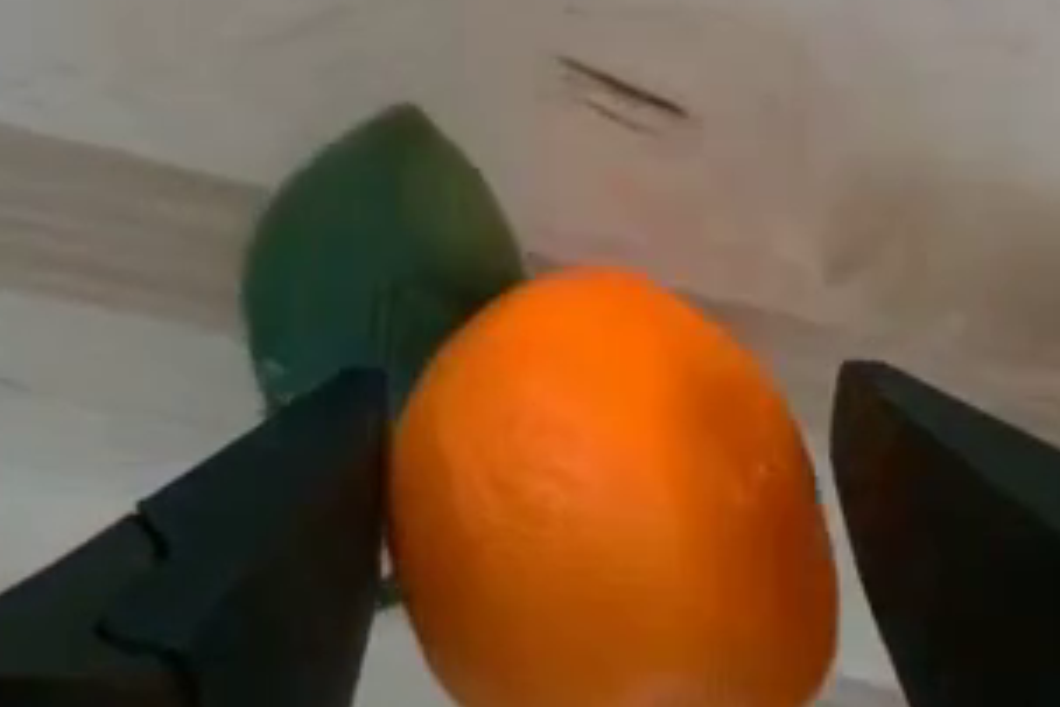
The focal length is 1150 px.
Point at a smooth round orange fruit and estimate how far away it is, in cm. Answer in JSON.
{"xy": [610, 547], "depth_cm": 8.8}
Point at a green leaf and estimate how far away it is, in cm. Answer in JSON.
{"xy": [383, 253], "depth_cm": 11.3}
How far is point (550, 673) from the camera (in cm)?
9.0
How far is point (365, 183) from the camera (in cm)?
11.2
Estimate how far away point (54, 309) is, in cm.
11.9
